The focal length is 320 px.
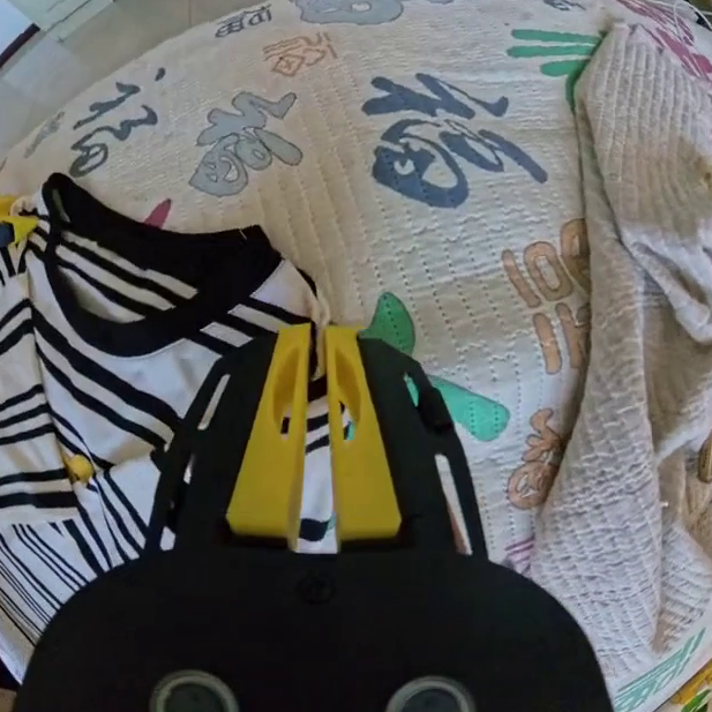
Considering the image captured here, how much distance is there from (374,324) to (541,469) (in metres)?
0.128

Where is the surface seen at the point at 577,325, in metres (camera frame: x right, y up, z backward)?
(0.122, 0.014, -0.155)

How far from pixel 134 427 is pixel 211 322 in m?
0.088

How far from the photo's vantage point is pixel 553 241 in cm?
16.1

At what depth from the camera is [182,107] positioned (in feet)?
0.568

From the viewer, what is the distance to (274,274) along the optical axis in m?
0.163

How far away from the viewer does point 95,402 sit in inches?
6.72

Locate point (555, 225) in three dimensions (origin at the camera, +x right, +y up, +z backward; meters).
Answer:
(0.118, 0.073, -0.161)

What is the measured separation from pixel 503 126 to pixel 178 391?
0.258m

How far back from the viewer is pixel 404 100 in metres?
0.165

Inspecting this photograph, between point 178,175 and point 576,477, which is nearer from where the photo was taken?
point 576,477

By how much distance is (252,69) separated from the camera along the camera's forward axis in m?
0.170

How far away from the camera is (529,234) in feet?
0.531

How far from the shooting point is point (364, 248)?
16.9cm

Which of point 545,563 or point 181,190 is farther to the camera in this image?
point 181,190

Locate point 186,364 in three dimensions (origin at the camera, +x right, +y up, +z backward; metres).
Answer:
(-0.098, -0.006, -0.170)

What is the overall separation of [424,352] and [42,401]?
0.277 metres

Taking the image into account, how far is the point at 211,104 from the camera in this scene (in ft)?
0.564

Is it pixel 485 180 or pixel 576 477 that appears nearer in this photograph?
pixel 576 477

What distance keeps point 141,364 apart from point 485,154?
0.243 metres

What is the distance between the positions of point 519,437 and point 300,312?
13.8 centimetres
